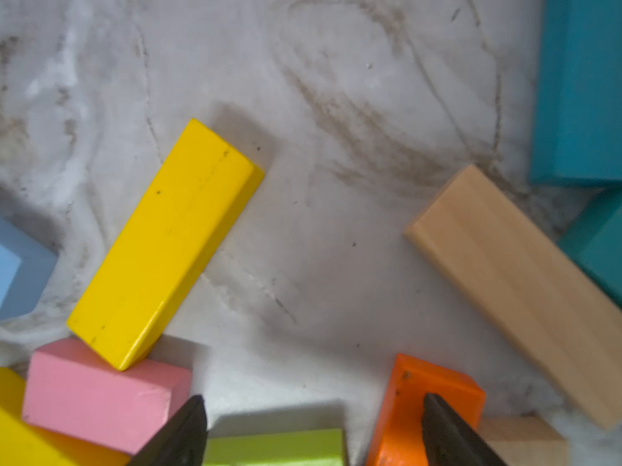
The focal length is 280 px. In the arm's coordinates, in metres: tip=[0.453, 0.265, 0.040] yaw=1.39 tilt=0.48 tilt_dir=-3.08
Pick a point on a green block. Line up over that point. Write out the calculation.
Green block: at (272, 465)
Spot straight below the gripper: (324, 382)
Error right in the image ≈ -0.017 m
Error up in the image ≈ -0.024 m
Image right, in the arm's axes = (cos(yaw), sin(yaw)) = (cos(1.39), sin(1.39)) = (0.180, 0.984)
Image up, in the arm's axes = (-sin(yaw), cos(yaw)) = (-0.984, 0.180)
Move = error right × image right + error up × image up = -0.017 × (0.180, 0.984) + (-0.024) × (-0.984, 0.180) = (0.021, -0.021) m
New position = tip + move = (0.453, 0.265) + (0.021, -0.021) = (0.474, 0.244) m
Distance to move = √(0.021² + (-0.021)²) = 0.030 m
Lined up before the move (within 0.02 m)? 0.030 ≥ 0.02, so no
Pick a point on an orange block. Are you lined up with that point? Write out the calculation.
Orange block: at (399, 429)
Spot straight below the gripper: (324, 382)
Error right in the image ≈ 0.028 m
Error up in the image ≈ -0.008 m
Image right, in the arm's axes = (cos(yaw), sin(yaw)) = (cos(1.39), sin(1.39)) = (0.180, 0.984)
Image up, in the arm's axes = (-sin(yaw), cos(yaw)) = (-0.984, 0.180)
Move = error right × image right + error up × image up = 0.028 × (0.180, 0.984) + (-0.008) × (-0.984, 0.180) = (0.013, 0.026) m
New position = tip + move = (0.453, 0.265) + (0.013, 0.026) = (0.466, 0.291) m
Distance to move = √(0.013² + 0.026²) = 0.029 m
Lined up (within 0.02 m)? 0.029 ≥ 0.02, so no
